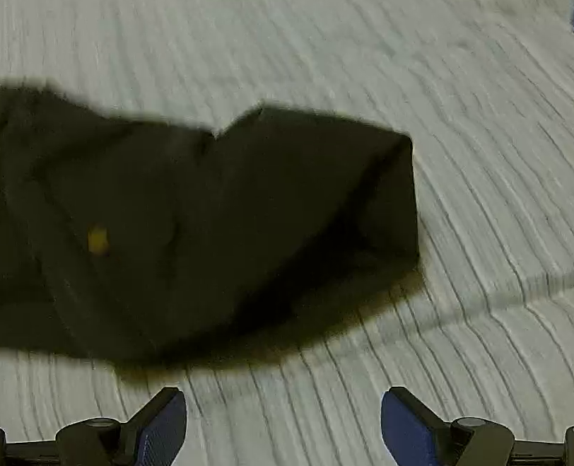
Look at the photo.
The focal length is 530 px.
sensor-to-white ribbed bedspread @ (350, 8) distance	55.7 centimeters
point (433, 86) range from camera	48.4 centimeters
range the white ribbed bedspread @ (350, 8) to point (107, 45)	29.1 centimeters
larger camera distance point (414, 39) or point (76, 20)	Point (76, 20)
